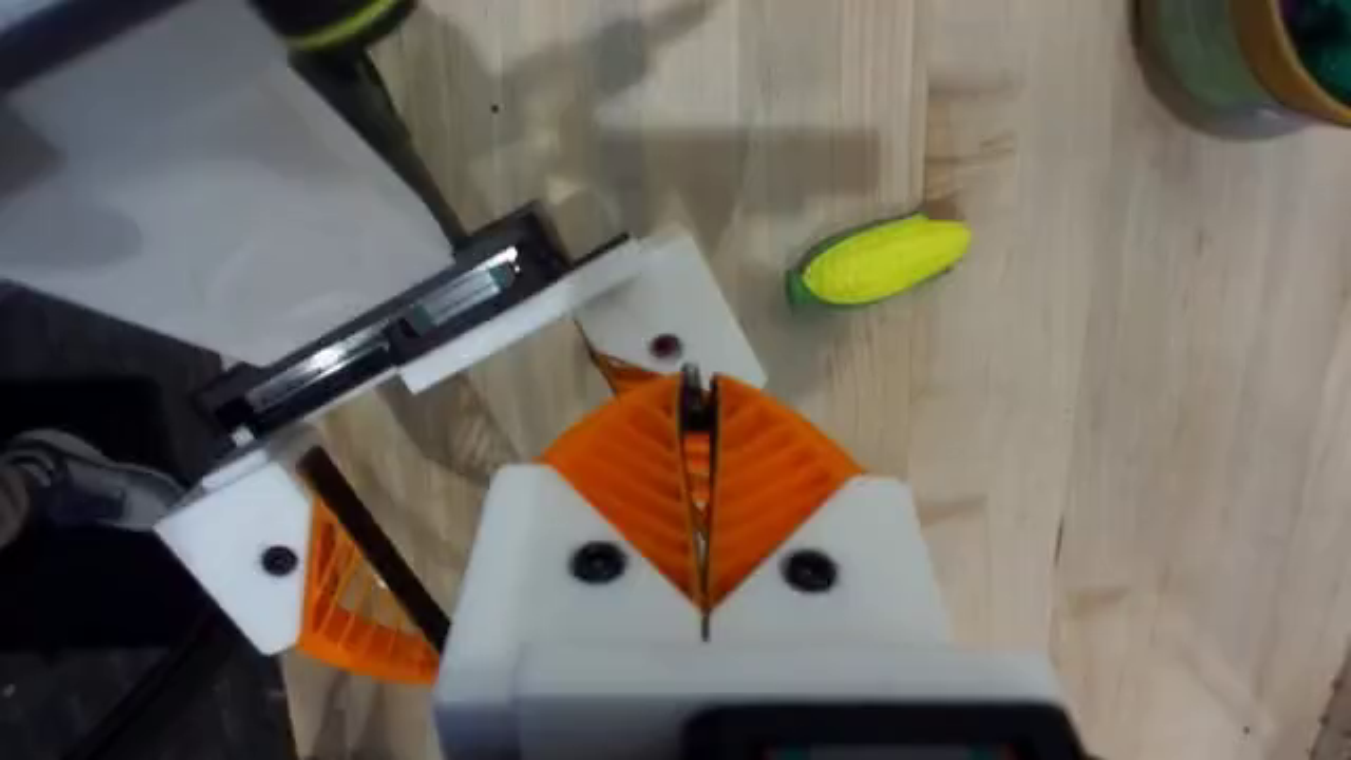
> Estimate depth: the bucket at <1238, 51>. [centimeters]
Estimated at 30.6 cm.
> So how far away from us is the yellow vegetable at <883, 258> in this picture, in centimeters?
It's roughly 36.6 cm from the lens.
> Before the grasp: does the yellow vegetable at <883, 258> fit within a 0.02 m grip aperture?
no
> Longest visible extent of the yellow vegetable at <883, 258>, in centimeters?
I'd put the yellow vegetable at <883, 258> at 9.2 cm.
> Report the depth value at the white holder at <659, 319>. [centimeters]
The depth is 22.2 cm.
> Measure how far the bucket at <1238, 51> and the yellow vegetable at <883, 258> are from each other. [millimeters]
Somewhere around 157 mm.
